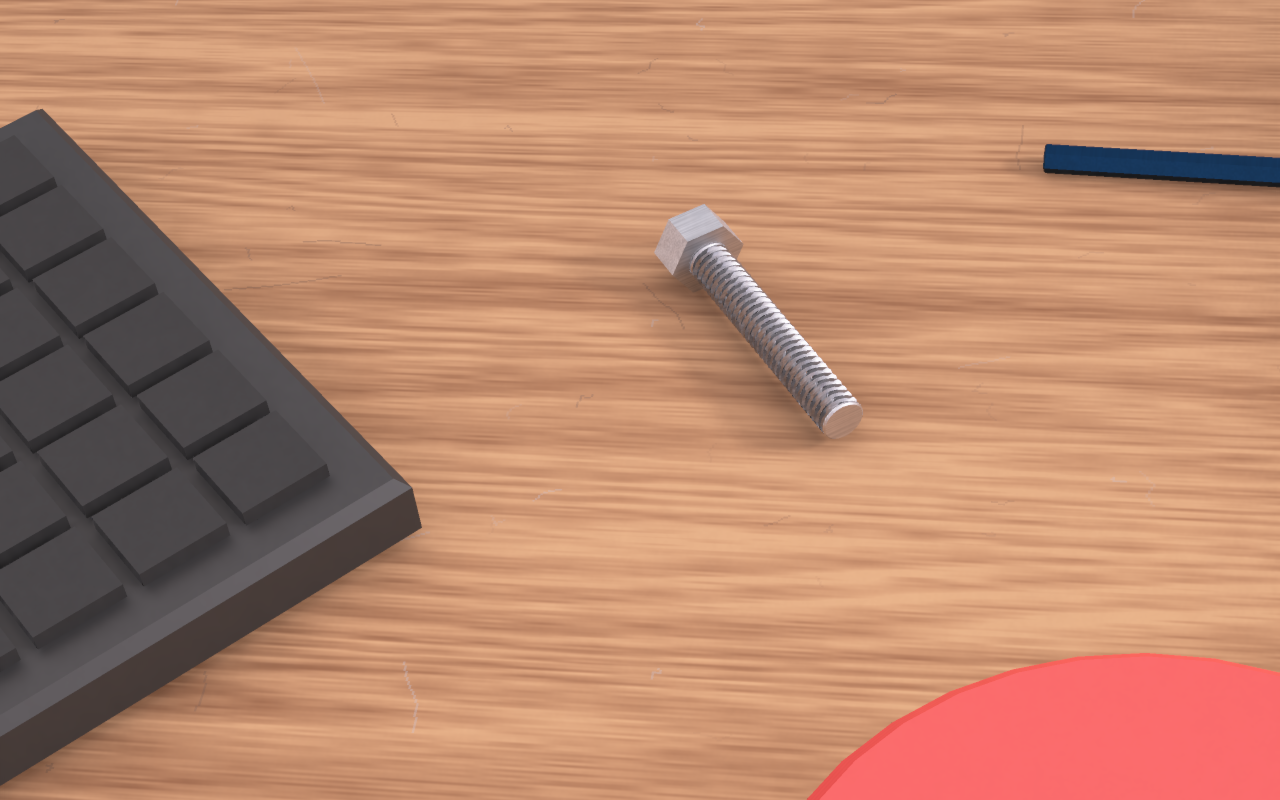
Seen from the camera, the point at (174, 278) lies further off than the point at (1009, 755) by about 0.19 m.
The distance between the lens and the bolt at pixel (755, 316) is 0.45 m.
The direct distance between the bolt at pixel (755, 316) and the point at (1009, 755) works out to 0.19 m.
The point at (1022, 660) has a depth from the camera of 0.40 m.
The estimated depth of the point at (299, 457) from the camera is 0.42 m.
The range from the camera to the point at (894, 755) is 0.27 m.
